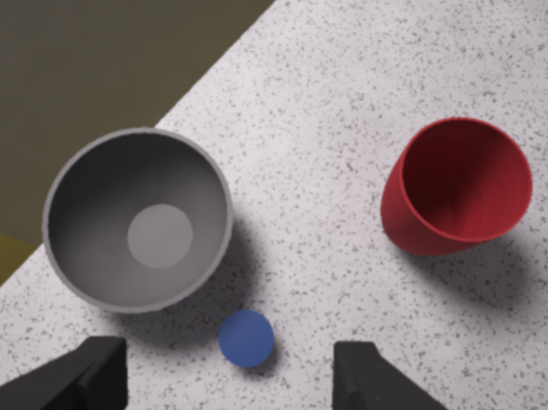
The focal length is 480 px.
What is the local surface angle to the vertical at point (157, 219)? 90°
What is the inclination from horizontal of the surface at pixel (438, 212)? 0°
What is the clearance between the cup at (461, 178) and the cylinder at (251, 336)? 0.107 m
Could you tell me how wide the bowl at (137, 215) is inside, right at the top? 0.119 m
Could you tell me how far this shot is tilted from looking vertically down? 16°
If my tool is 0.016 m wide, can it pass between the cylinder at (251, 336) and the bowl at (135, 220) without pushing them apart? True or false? true
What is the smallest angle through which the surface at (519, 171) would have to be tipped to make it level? 89°
